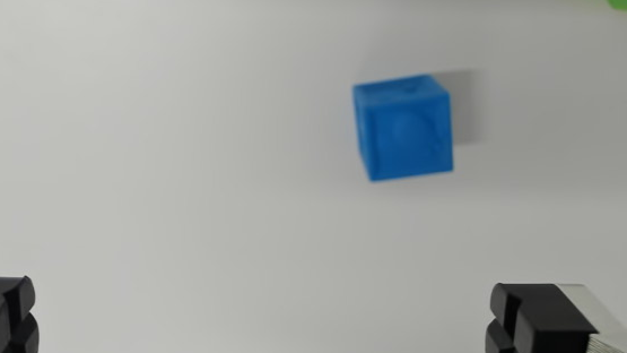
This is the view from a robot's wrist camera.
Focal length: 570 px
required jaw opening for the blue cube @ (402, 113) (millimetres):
57
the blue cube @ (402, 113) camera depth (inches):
14.2
